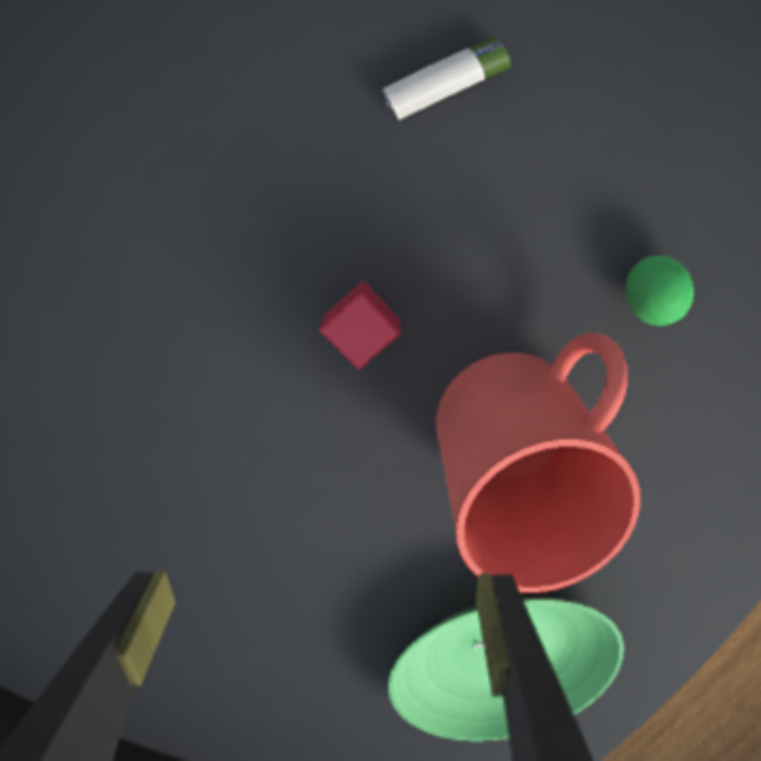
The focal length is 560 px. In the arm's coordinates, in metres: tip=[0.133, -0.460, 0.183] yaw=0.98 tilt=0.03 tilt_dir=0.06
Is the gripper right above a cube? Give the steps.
Cube: pixel (360, 326)
Spot straight below the gripper: (355, 320)
Error right in the picture ≈ 0.002 m
Error up in the picture ≈ -0.003 m
Picture right, in the arm's axes = (cos(yaw), sin(yaw)) = (cos(0.98), sin(0.98)) = (0.557, 0.830)
Picture up, in the arm's axes = (-sin(yaw), cos(yaw)) = (-0.830, 0.557)
Move = error right × picture right + error up × picture up = 0.002 × (0.557, 0.830) + (-0.003) × (-0.830, 0.557) = (0.004, 0.000) m
Goal = tip + move = (0.133, -0.460) + (0.004, 0.000) = (0.137, -0.460) m
Distance to move = √(0.004² + 0.000²) = 0.004 m
Lined up (within 0.02 m)? 0.004 < 0.02, so yes
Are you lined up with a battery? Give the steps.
Battery: pixel (447, 77)
Spot straight below the gripper: (355, 320)
Error right in the picture ≈ 0.048 m
Error up in the picture ≈ 0.122 m
Picture right, in the arm's axes = (cos(yaw), sin(yaw)) = (cos(0.98), sin(0.98)) = (0.557, 0.830)
Picture up, in the arm's axes = (-sin(yaw), cos(yaw)) = (-0.830, 0.557)
Move = error right × picture right + error up × picture up = 0.048 × (0.557, 0.830) + 0.122 × (-0.830, 0.557) = (-0.075, 0.108) m
Goal = tip + move = (0.133, -0.460) + (-0.075, 0.108) = (0.058, -0.352) m
Distance to move = √((-0.075)² + 0.108²) = 0.131 m
Lined up (within 0.02 m)? 0.131 ≥ 0.02, so no
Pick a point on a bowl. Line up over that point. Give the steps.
Bowl: pixel (457, 673)
Spot straight below the gripper: (355, 320)
Error right in the picture ≈ 0.065 m
Error up in the picture ≈ -0.320 m
Picture right, in the arm's axes = (cos(yaw), sin(yaw)) = (cos(0.98), sin(0.98)) = (0.557, 0.830)
Picture up, in the arm's axes = (-sin(yaw), cos(yaw)) = (-0.830, 0.557)
Move = error right × picture right + error up × picture up = 0.065 × (0.557, 0.830) + (-0.320) × (-0.830, 0.557) = (0.302, -0.124) m
Goal = tip + move = (0.133, -0.460) + (0.302, -0.124) = (0.435, -0.584) m
Distance to move = √(0.302² + (-0.124)²) = 0.326 m
Already lined up (within 0.02 m)? 0.326 ≥ 0.02, so no
